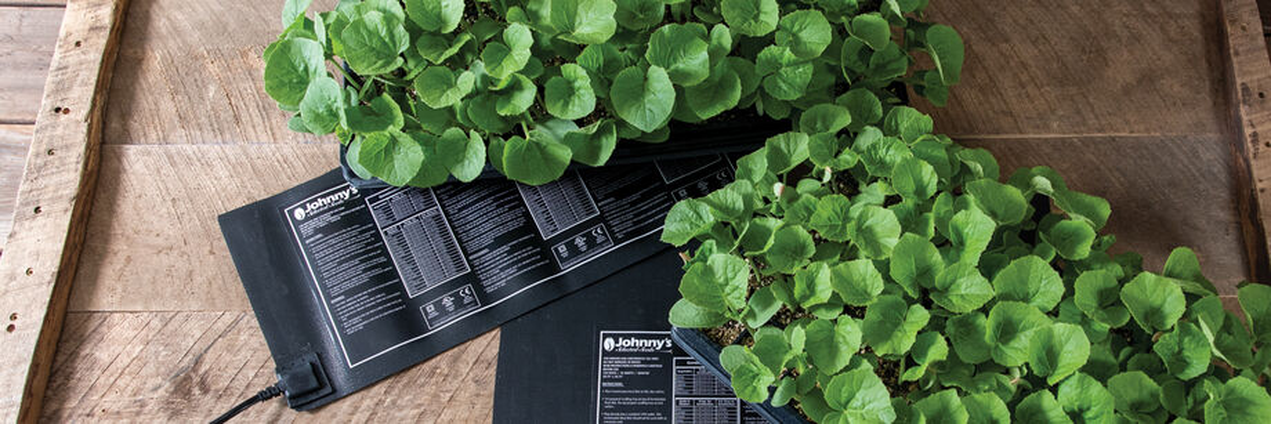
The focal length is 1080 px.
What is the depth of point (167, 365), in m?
1.10
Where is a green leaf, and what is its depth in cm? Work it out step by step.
Position in the image: (1029, 283)
Endpoints: (994, 276), (1063, 290)
Size in pixels = √((1063 - 994)² + (290 - 276)²) = 70 px
Actual size ≈ 5.7 cm
Depth = focal length · actual size / size in pixels = 1080 · 5.7 / 70 = 87.9 cm
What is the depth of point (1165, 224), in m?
1.13
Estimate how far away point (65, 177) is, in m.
1.13
